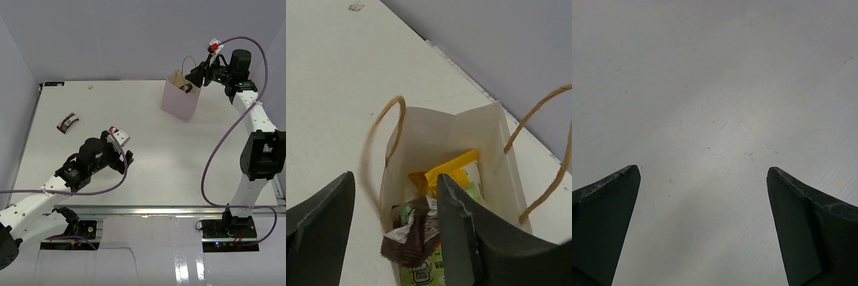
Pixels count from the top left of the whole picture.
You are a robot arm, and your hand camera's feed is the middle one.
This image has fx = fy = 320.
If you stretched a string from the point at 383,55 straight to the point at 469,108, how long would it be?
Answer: The distance of the point at 383,55 from the point at 469,108 is about 18.9 centimetres.
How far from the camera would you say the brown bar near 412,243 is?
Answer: The distance between the lens and the brown bar near 412,243 is 19.6 centimetres.
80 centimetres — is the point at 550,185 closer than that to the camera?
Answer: yep
